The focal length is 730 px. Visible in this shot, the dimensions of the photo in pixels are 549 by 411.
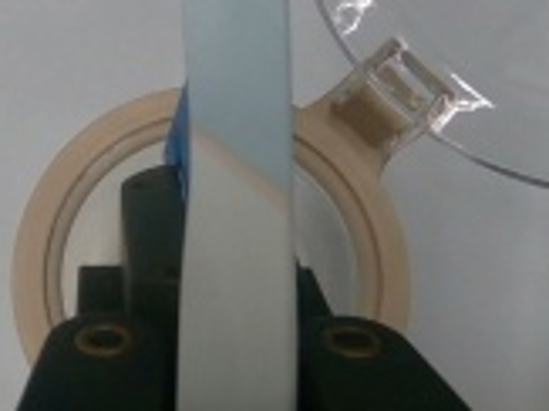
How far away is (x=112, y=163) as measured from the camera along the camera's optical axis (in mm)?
146

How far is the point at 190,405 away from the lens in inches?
2.92

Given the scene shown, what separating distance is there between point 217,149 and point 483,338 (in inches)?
7.64

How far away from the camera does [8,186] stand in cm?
22.8

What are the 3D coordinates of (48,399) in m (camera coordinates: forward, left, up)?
(0.067, 0.021, -0.019)

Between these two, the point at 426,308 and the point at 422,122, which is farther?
the point at 426,308

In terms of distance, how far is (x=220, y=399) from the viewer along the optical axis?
0.246ft

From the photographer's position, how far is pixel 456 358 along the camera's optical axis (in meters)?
0.253

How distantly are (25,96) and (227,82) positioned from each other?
0.169 metres

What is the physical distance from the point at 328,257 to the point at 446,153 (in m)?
0.117

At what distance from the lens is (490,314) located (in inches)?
10.16

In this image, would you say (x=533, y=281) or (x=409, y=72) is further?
(x=533, y=281)

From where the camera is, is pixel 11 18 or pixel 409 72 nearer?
pixel 409 72

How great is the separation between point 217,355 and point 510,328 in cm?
20.2

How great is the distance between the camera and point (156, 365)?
2.93 inches

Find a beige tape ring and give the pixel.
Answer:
(55, 237)

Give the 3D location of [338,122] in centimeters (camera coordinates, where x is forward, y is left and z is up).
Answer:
(15.8, -1.2, 1.7)

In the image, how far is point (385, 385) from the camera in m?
0.075

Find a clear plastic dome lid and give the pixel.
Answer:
(537, 11)
